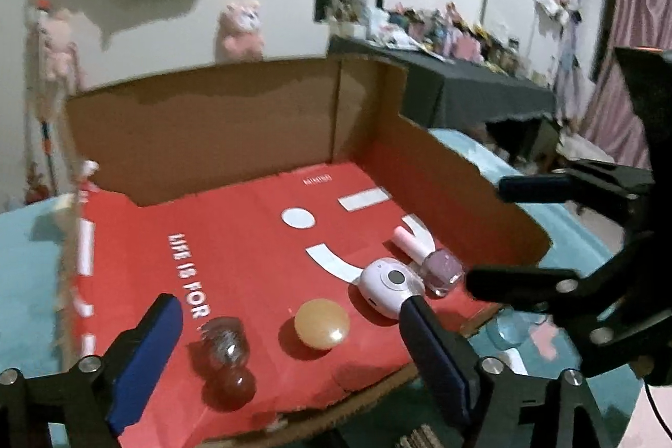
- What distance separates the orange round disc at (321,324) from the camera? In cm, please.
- 20 centimetres
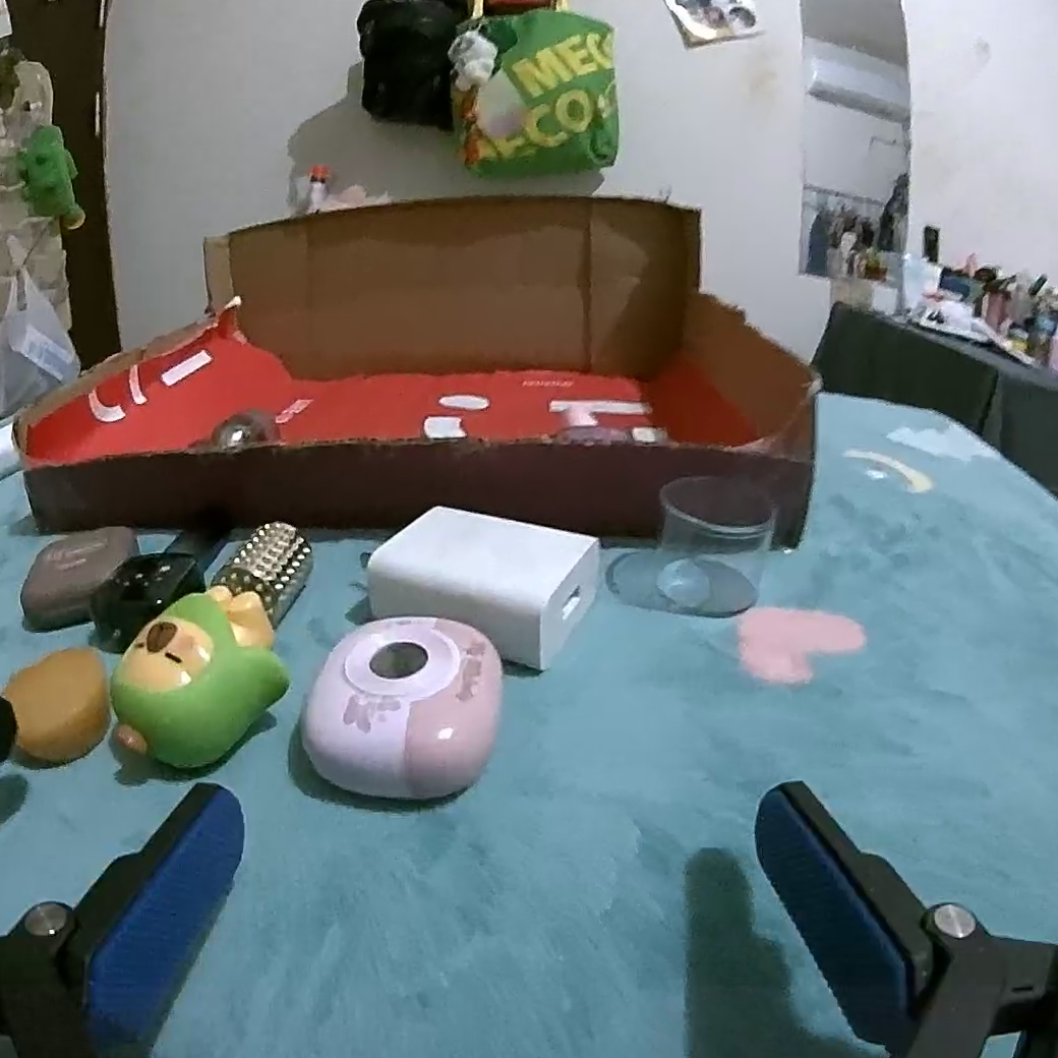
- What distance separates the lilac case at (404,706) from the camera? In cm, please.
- 13 centimetres
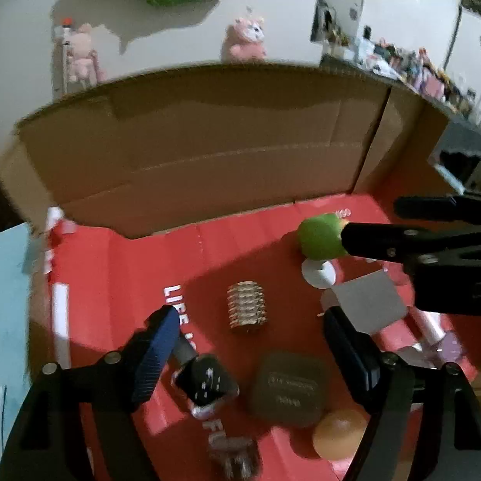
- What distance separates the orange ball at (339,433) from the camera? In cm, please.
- 11 centimetres
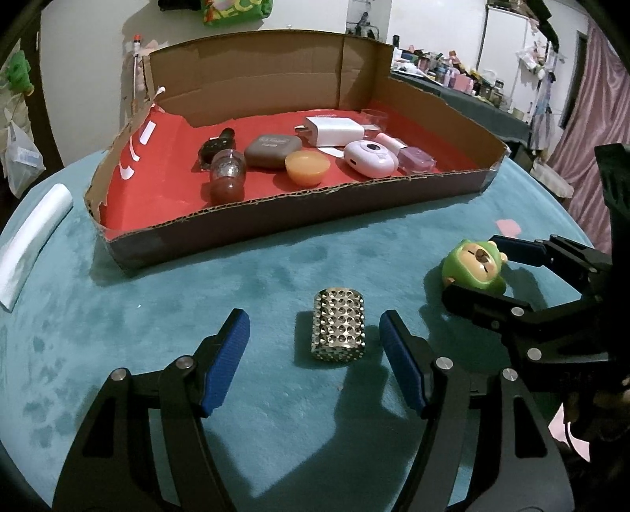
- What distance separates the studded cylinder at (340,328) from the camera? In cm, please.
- 10 centimetres
